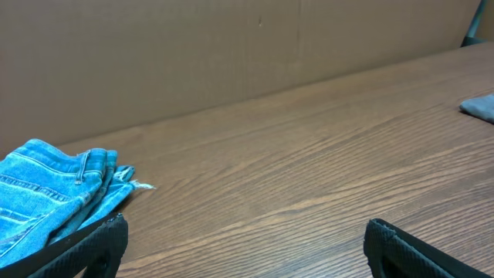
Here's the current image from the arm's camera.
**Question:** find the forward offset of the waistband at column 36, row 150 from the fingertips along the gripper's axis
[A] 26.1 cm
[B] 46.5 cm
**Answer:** A

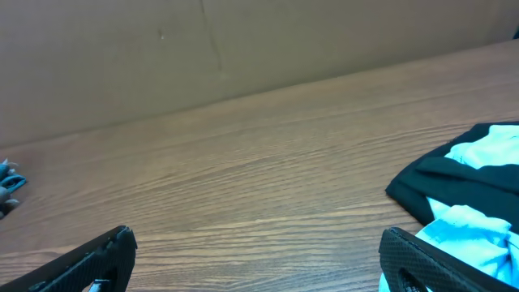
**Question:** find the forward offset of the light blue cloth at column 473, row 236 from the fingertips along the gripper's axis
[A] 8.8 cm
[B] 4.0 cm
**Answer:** A

